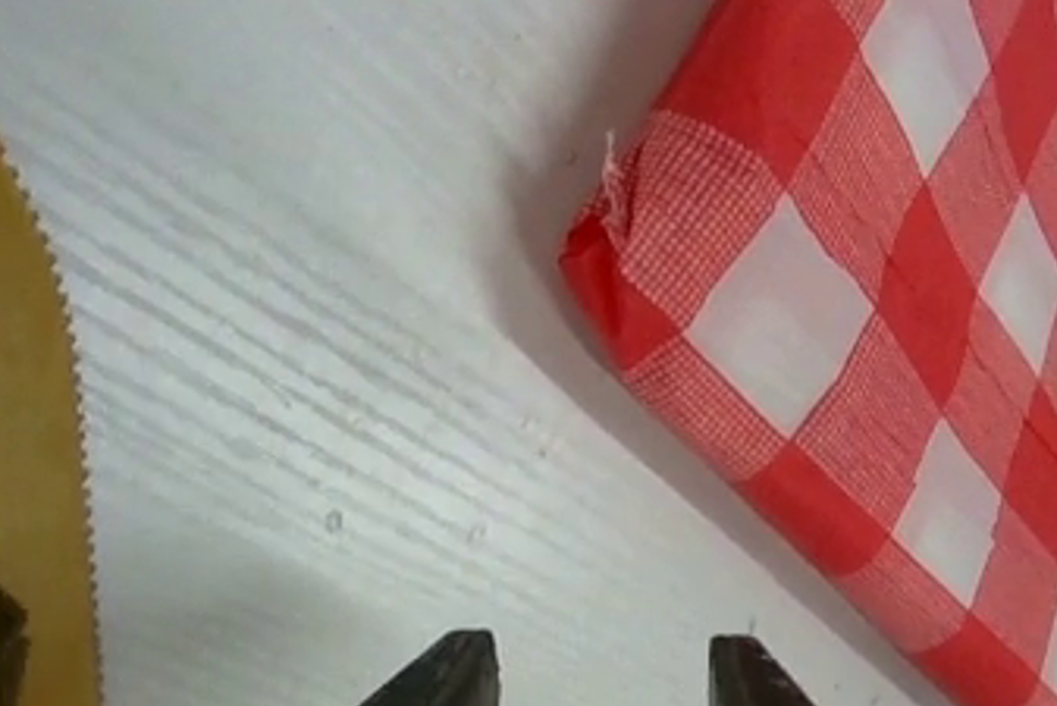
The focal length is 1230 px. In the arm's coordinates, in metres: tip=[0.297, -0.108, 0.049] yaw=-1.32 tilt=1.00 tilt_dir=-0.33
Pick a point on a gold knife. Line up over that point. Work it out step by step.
Gold knife: at (26, 453)
Spot straight below the gripper: (430, 611)
Offset right in the picture ≈ -0.054 m
Offset up in the picture ≈ 0.025 m
Picture right, in the arm's axes = (cos(yaw), sin(yaw)) = (cos(-1.32), sin(-1.32)) = (0.248, -0.969)
Picture up, in the arm's axes = (-sin(yaw), cos(yaw)) = (0.969, 0.248)
Move = offset right * picture right + offset up * picture up = -0.054 * (0.248, -0.969) + 0.025 * (0.969, 0.248) = (0.011, 0.059) m
Target = tip + move = (0.297, -0.108) + (0.011, 0.059) = (0.308, -0.049) m
Distance to move = sqrt(0.011^2 + 0.059^2) = 0.060 m
Lined up to begin with (within 0.02 m)? 0.060 >= 0.02, so no
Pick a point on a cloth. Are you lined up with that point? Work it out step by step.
Cloth: at (1030, 243)
Spot straight below the gripper: (430, 611)
Offset right in the picture ≈ 0.132 m
Offset up in the picture ≈ 0.062 m
Picture right, in the arm's axes = (cos(yaw), sin(yaw)) = (cos(-1.32), sin(-1.32)) = (0.248, -0.969)
Picture up, in the arm's axes = (-sin(yaw), cos(yaw)) = (0.969, 0.248)
Move = offset right * picture right + offset up * picture up = 0.132 * (0.248, -0.969) + 0.062 * (0.969, 0.248) = (0.093, -0.113) m
Target = tip + move = (0.297, -0.108) + (0.093, -0.113) = (0.390, -0.221) m
Distance to move = sqrt(0.093^2 + (-0.113)^2) = 0.146 m
Lined up (within 0.02 m)? 0.146 >= 0.02, so no
